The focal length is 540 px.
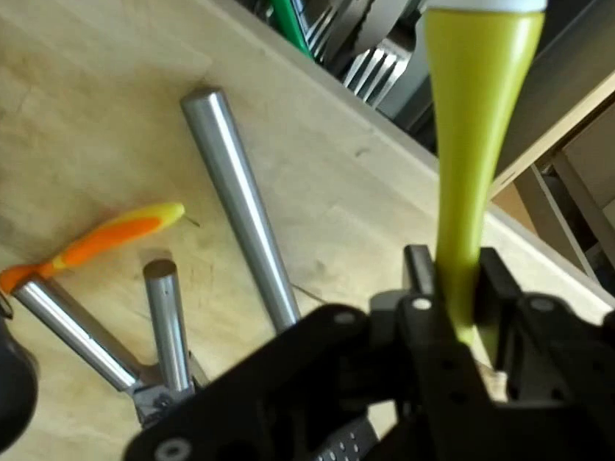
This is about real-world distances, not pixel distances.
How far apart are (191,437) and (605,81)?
1.209ft

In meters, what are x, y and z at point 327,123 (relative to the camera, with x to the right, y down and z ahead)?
(0.011, -0.056, 0.279)

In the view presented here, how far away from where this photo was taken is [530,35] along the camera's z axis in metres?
0.12

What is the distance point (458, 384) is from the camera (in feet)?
0.30

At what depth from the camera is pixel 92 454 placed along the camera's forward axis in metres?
0.47

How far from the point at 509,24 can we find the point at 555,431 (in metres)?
0.09

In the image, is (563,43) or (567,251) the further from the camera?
(567,251)

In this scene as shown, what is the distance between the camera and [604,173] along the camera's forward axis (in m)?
1.02

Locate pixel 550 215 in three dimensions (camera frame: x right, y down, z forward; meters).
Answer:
(0.450, -0.029, 0.966)

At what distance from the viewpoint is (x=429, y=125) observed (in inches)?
17.02

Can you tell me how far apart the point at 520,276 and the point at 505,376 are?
218 millimetres

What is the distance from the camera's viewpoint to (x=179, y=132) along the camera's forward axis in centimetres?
28.7

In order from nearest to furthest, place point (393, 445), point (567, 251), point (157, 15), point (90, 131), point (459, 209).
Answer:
point (393, 445) < point (459, 209) < point (157, 15) < point (90, 131) < point (567, 251)

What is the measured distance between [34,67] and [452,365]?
256mm

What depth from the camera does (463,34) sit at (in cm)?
12.2

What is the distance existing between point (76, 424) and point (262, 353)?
403 millimetres

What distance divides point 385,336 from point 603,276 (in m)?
0.97

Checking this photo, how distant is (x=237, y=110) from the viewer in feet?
0.91

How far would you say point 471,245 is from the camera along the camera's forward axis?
0.482 feet

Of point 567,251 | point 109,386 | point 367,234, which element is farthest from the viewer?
point 567,251

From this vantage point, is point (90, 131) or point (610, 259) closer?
point (90, 131)

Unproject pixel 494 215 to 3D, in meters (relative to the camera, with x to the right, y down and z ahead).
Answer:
(0.111, -0.009, 0.312)

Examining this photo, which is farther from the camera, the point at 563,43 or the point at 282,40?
the point at 563,43
